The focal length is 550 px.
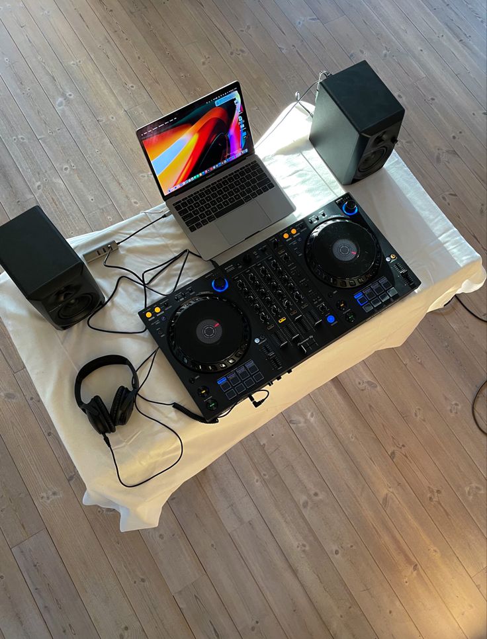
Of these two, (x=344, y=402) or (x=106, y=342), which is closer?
(x=106, y=342)

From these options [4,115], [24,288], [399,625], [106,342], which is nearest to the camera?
[24,288]

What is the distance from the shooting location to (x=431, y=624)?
6.13 feet

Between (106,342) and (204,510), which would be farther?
(204,510)

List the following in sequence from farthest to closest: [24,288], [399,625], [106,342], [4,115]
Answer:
[4,115]
[399,625]
[106,342]
[24,288]

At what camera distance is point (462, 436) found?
6.81 ft

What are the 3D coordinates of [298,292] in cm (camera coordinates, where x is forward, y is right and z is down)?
(134, 13, -7)

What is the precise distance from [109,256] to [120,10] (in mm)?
1790

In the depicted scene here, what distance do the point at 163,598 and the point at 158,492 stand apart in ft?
2.52

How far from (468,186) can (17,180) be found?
195 cm

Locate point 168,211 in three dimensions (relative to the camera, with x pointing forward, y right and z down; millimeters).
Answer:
(1484, -203, -292)

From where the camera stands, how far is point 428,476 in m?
2.03

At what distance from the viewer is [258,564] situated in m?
1.90

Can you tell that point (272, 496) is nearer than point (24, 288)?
No

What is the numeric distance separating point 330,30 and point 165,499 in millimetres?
2343

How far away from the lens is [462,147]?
2488 mm

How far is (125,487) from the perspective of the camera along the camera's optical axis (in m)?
1.26

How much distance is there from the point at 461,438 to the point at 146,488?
4.32ft

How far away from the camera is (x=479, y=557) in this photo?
1.95 m

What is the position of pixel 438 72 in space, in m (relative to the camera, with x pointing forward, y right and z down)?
(2.61, 0.93, -1.18)

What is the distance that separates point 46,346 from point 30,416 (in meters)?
0.80

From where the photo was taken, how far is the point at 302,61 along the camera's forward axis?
8.52 feet

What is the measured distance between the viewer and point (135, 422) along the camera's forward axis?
50.3 inches
